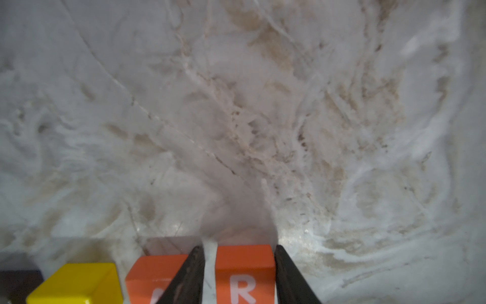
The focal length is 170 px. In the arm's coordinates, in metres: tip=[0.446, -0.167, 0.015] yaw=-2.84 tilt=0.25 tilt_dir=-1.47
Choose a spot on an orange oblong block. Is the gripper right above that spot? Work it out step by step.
Orange oblong block: at (154, 270)
Going straight down, the gripper lands at: (240, 255)
Gap right in the image ≈ -0.044 m
Gap up in the image ≈ 0.000 m
Image right, in the arm's axes = (cos(yaw), sin(yaw)) = (cos(-2.84), sin(-2.84)) = (-0.955, -0.297)
Image up, in the arm's axes = (-sin(yaw), cos(yaw)) = (0.297, -0.955)
Move = gap right · image right + gap up · image up = -0.044 · (-0.955, -0.297) + 0.000 · (0.297, -0.955) = (0.042, 0.013) m
Goal = tip + move = (0.446, -0.167) + (0.042, 0.013) = (0.488, -0.154) m
Length of the move = √(0.042² + 0.013²) = 0.044 m
Lined up (within 0.02 m)? 0.044 ≥ 0.02, so no
